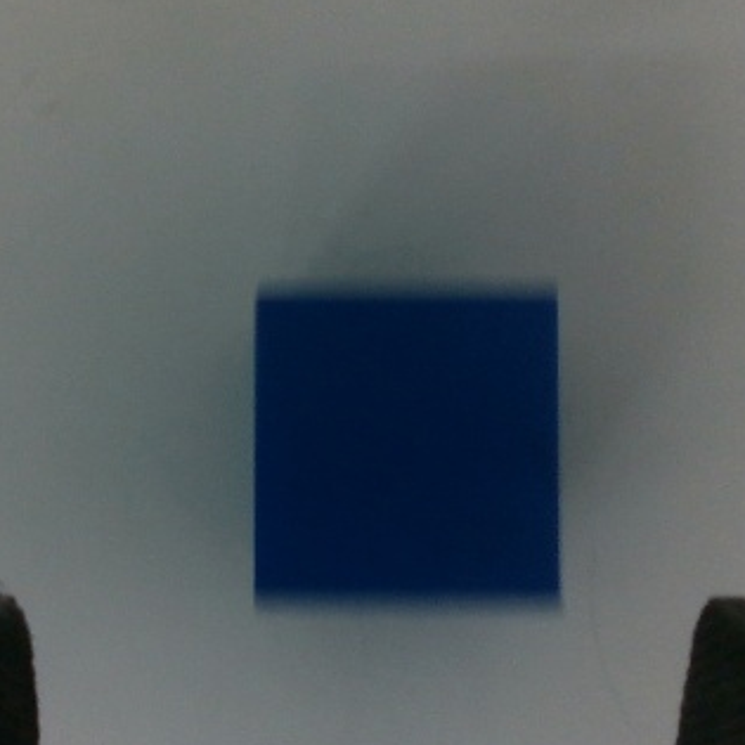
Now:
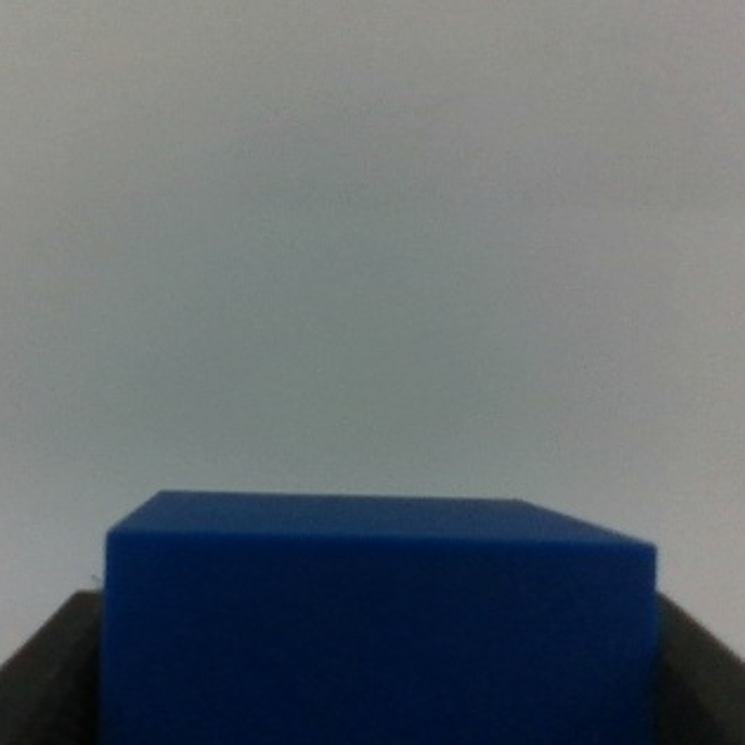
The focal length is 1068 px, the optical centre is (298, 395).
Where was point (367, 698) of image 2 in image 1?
moved
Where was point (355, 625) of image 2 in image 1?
moved
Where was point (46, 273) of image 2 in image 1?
out of view
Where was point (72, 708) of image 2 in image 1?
on the gripper
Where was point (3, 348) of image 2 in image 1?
out of view
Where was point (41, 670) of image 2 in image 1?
on the gripper
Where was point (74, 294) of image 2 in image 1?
out of view
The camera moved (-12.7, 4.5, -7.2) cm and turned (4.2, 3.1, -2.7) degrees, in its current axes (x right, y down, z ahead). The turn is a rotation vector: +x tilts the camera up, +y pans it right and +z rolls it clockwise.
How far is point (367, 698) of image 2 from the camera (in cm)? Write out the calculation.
Match in image 1: it moved, so can't triangulate
Depth by eye ≈ 10.7 cm
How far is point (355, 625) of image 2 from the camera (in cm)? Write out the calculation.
Match in image 1: it moved, so can't triangulate
Depth by eye ≈ 10.8 cm
